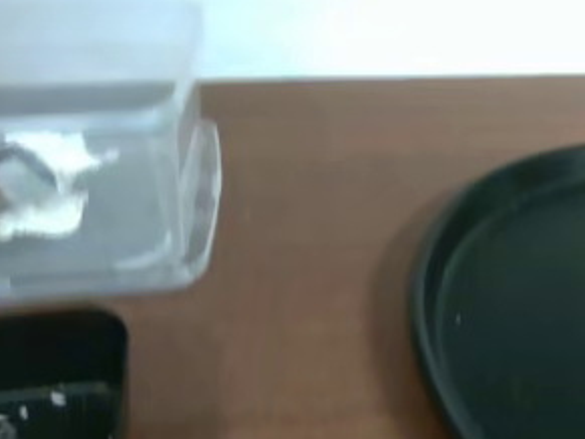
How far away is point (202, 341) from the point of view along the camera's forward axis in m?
0.332

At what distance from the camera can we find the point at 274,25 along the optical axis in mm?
583

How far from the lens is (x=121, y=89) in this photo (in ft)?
1.959

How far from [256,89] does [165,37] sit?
0.300 ft

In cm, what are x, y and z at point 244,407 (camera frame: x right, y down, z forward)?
(-2.1, 8.4, 29.5)

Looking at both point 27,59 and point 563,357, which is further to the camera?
point 27,59

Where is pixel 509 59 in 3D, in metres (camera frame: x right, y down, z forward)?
(0.204, -0.150, 0.597)

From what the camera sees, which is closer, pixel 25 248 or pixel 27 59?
pixel 25 248

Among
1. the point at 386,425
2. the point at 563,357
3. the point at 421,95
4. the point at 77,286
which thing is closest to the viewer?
the point at 386,425

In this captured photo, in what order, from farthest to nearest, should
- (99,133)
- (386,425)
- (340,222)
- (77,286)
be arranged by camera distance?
1. (340,222)
2. (77,286)
3. (99,133)
4. (386,425)

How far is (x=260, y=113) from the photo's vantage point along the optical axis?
548 mm

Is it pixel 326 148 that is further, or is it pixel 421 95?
pixel 421 95

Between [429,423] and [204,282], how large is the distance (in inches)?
5.89

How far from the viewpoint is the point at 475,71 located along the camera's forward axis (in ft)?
1.986

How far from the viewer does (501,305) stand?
33.5 centimetres

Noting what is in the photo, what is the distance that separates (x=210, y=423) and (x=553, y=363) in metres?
0.162

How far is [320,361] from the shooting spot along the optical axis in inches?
12.42

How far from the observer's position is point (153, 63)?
1.982 ft

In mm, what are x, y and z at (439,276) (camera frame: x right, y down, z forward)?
(81, 31, 352)

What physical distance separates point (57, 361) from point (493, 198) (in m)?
0.268

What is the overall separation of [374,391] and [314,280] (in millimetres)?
85

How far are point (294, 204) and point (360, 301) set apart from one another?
0.103 meters

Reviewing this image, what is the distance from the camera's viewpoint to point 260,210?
428 millimetres
